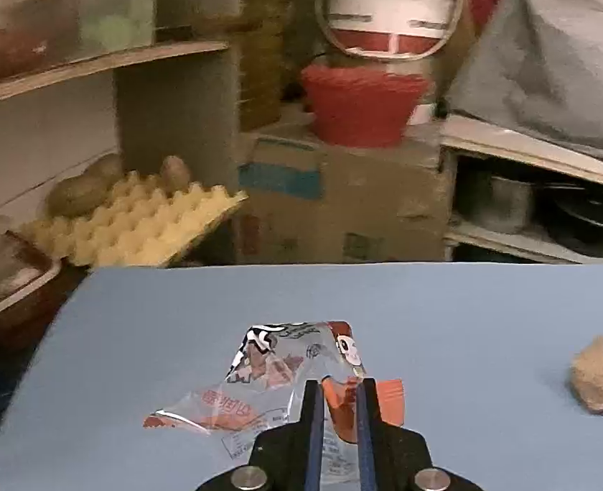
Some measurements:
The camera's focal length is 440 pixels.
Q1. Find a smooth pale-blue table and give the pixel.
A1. 482,316

